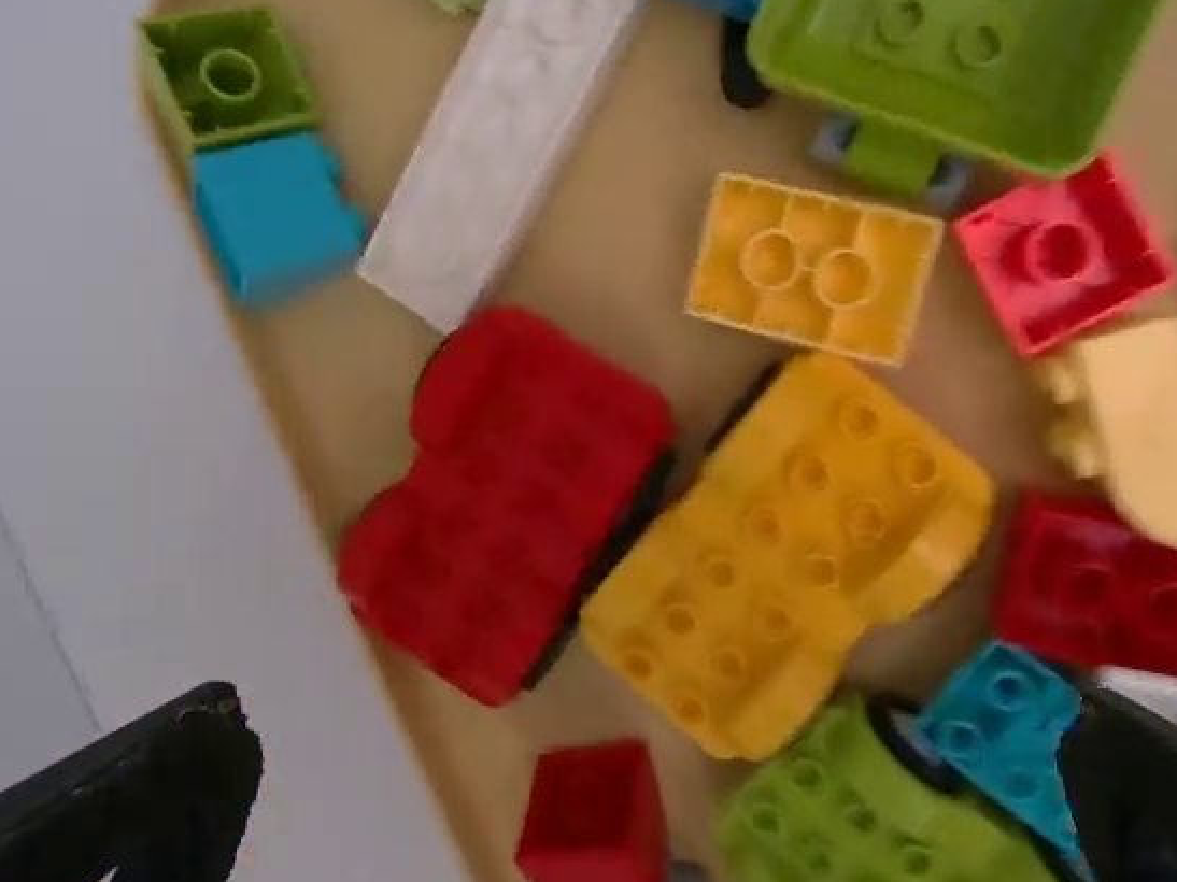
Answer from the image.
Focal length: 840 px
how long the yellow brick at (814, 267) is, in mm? 49 mm
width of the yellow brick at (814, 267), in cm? 3.3 cm
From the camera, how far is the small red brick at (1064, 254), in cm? 17.4 cm
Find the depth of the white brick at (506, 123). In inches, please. 7.9 in
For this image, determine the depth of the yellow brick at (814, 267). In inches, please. 7.2 in
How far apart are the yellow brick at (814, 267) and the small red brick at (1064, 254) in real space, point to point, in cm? 5.1 cm
